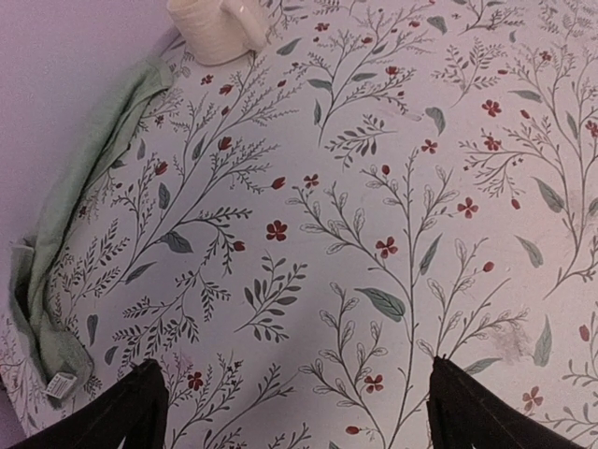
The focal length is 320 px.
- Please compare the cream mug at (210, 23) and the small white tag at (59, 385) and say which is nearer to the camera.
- the small white tag
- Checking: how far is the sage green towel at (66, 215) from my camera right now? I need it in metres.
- about 0.298 meters
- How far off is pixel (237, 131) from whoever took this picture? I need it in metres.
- about 0.280 meters
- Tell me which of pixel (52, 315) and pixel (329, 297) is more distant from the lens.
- pixel (52, 315)
